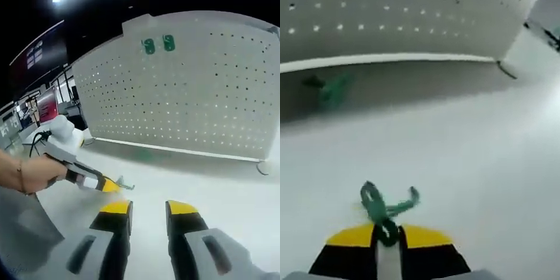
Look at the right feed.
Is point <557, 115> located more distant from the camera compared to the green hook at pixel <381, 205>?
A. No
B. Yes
B. Yes

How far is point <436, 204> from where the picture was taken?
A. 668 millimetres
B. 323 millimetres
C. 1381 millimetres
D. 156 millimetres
D. 156 millimetres

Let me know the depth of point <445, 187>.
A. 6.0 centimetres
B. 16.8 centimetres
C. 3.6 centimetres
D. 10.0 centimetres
B. 16.8 centimetres

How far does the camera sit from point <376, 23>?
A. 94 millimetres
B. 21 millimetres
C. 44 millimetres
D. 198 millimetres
D. 198 millimetres

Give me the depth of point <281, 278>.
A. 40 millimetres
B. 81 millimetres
B. 81 millimetres

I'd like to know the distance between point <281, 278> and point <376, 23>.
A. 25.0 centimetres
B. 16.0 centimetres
A. 25.0 centimetres

